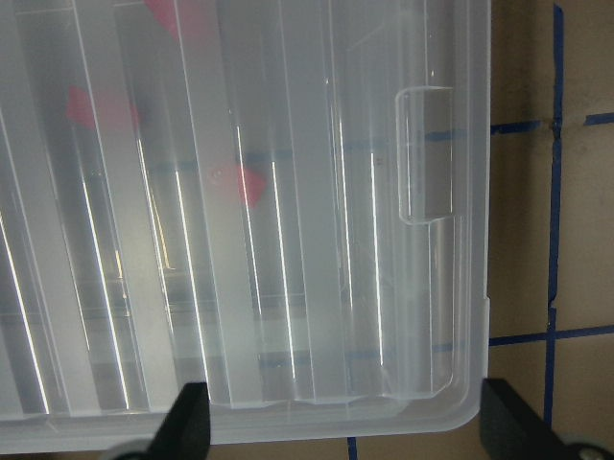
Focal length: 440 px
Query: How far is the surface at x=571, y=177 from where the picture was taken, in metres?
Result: That's 0.465m.
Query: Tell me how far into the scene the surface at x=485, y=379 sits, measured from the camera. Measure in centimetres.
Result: The depth is 14.0cm.
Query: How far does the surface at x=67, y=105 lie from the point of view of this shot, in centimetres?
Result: Somewhere near 30.8cm.
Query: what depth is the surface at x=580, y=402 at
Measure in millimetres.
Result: Roughly 532mm from the viewpoint.
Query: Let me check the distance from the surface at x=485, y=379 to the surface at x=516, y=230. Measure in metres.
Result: It's about 0.380m.
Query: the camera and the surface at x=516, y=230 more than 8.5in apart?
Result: Yes.
